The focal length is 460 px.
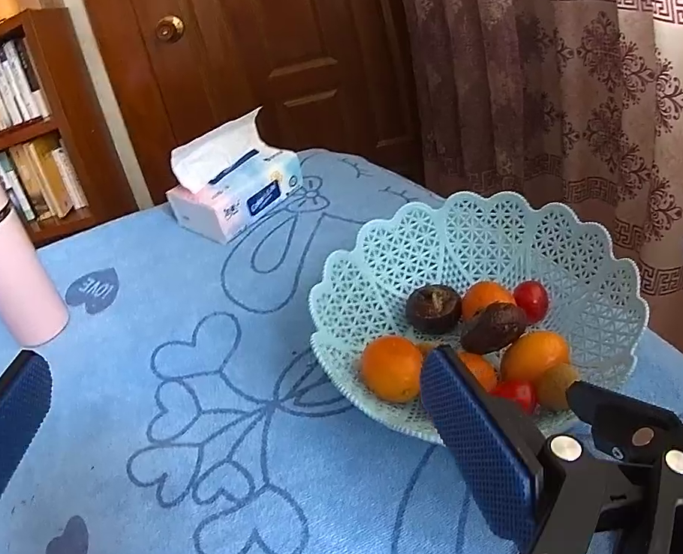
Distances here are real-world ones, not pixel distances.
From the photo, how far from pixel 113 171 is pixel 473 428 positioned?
121.5 cm

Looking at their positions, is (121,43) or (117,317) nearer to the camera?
(117,317)

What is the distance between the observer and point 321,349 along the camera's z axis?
0.859ft

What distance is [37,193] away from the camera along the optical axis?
97.7 centimetres

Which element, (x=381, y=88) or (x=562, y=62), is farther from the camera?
(x=381, y=88)

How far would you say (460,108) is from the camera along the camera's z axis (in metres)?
0.86

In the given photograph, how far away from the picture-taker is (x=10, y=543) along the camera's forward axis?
0.20m

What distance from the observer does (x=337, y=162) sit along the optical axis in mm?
563

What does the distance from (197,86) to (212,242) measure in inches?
31.51

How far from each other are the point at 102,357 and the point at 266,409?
0.15m

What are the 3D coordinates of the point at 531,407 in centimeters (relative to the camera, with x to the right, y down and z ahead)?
(10.6, 7.2, 23.1)

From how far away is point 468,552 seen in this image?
0.644 feet

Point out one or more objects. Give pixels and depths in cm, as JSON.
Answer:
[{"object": "basket", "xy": [584, 250], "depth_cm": 29.9}, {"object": "tissue box", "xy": [231, 193], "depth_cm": 44.7}, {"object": "blue bench", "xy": [164, 475], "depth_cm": 25.2}, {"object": "pink flask", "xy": [3, 265], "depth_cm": 31.1}, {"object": "fruits", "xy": [471, 333], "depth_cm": 25.9}]

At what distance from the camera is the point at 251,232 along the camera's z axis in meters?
0.47

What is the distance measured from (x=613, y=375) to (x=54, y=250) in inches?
22.95

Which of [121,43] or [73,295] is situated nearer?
[73,295]

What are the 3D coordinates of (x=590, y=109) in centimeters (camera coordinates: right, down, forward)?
(49.7, -29.4, 75.7)

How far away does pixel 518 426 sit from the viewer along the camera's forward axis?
0.282ft
